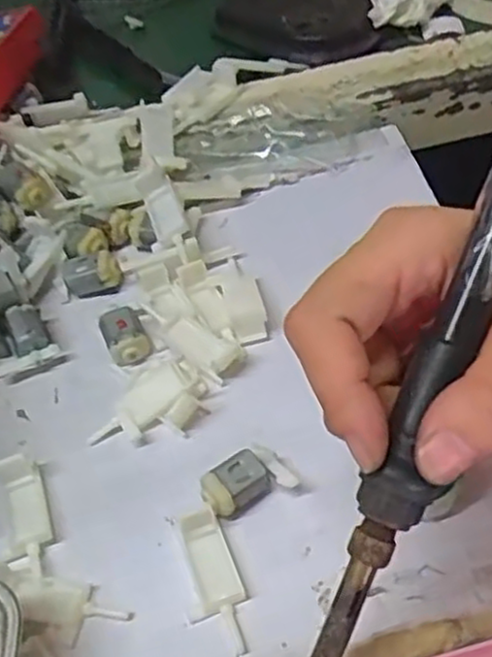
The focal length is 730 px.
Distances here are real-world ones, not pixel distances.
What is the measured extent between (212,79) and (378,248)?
0.296m

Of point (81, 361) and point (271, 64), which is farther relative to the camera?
point (271, 64)

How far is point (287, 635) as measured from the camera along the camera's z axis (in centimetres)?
27.3

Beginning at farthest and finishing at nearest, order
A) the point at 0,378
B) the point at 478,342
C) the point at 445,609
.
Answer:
the point at 0,378, the point at 445,609, the point at 478,342

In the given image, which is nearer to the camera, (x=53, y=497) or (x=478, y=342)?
(x=478, y=342)

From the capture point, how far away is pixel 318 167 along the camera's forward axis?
0.439 meters

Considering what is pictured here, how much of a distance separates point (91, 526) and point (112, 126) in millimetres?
228

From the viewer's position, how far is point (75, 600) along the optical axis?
29.2cm

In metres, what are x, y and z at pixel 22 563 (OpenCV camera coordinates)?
(-0.094, 0.099, 0.306)

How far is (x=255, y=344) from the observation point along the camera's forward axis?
363mm

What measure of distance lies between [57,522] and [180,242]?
0.155 meters

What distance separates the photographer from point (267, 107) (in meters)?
0.451

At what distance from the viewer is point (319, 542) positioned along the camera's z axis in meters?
0.294

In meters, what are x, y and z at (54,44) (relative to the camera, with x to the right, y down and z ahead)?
(-0.130, -0.193, 0.532)

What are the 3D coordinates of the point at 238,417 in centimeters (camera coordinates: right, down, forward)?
(-0.4, 4.2, 34.0)

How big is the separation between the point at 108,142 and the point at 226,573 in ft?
0.826

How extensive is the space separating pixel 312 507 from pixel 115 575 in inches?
3.41

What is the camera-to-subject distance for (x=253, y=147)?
0.441m

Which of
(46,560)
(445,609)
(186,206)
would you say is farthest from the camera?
(186,206)

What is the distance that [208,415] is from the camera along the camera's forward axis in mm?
342

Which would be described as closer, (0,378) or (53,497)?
(53,497)

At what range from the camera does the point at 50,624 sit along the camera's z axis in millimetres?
284

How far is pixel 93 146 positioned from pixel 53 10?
0.179 m
